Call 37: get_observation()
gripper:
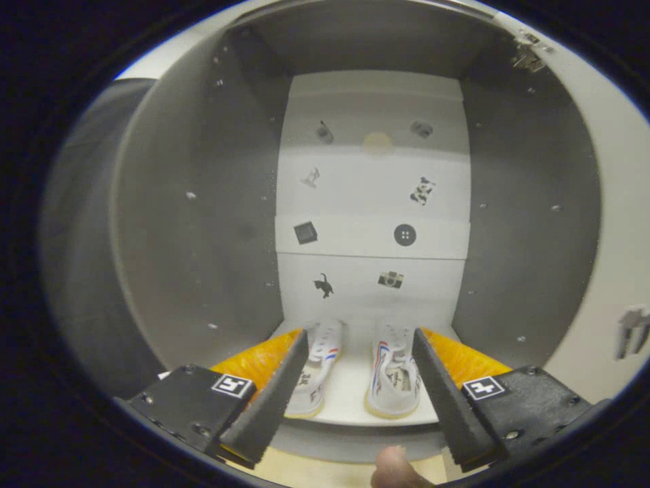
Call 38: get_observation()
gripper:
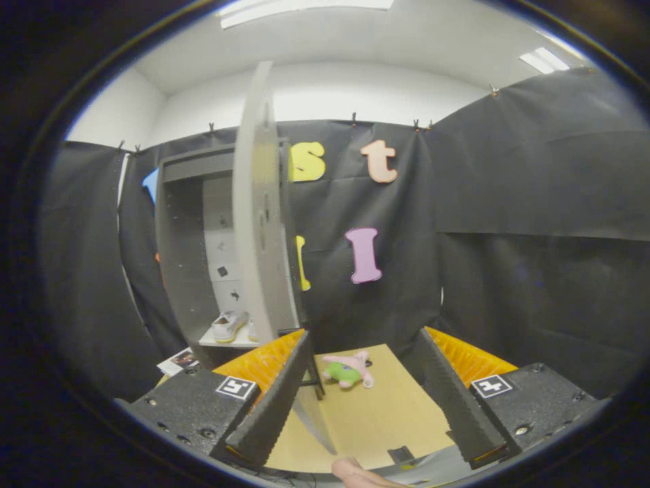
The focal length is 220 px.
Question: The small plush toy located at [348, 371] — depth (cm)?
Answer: about 71.3 centimetres

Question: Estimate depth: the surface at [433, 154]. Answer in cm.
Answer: about 107.4 centimetres

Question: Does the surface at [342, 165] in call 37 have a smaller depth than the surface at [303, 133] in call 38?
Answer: yep

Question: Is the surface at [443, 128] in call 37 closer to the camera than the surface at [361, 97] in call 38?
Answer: yep

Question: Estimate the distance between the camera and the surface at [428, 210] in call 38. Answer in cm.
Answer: about 114.7 centimetres

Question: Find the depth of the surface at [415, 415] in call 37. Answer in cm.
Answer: about 16.1 centimetres

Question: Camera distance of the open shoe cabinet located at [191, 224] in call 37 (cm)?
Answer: about 19.8 centimetres

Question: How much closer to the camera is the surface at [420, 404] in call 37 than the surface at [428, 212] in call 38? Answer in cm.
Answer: 97.1 centimetres

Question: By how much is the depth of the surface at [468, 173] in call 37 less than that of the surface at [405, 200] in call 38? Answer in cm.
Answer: 83.9 centimetres

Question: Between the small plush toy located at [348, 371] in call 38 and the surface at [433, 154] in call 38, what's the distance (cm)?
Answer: about 132.7 centimetres

